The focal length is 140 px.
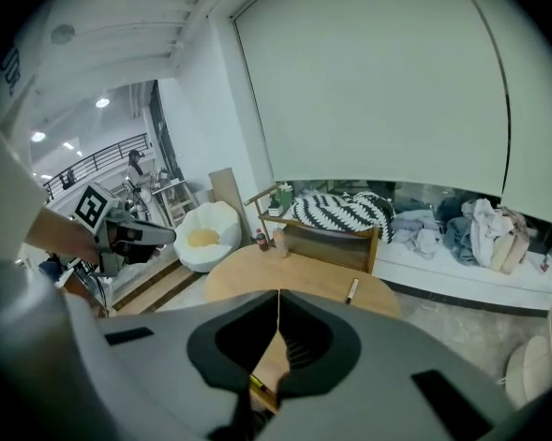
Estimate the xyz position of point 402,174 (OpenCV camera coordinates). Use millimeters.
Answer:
(742, -275, 649)

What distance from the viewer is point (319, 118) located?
824 millimetres

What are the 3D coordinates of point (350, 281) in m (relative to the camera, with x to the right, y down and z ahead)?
(0.333, 0.275, 0.567)

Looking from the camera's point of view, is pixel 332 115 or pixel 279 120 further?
pixel 279 120

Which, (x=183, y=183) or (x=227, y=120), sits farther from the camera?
(x=183, y=183)

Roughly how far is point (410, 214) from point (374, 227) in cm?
59.8

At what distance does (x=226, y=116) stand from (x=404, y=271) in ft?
6.04

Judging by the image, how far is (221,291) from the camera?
0.69 m

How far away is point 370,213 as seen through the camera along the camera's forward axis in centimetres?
49.7

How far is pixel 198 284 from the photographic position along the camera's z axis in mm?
1403

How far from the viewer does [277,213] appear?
0.84m

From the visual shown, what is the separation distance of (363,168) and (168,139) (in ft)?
12.35

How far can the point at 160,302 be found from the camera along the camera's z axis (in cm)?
115.2

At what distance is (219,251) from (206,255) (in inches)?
5.77

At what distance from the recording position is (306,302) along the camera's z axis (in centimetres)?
8.4

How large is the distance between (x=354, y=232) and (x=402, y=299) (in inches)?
31.30

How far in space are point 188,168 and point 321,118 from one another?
2.48 meters

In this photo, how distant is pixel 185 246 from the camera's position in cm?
151.7

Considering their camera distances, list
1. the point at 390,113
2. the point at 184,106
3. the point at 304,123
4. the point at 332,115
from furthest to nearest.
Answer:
the point at 184,106 > the point at 304,123 > the point at 332,115 > the point at 390,113

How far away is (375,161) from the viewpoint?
729 mm

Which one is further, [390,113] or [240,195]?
[240,195]

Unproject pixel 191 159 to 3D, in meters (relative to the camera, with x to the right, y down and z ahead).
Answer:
(-1.393, -1.007, 2.068)

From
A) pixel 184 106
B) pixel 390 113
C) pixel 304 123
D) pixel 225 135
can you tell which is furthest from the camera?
pixel 184 106
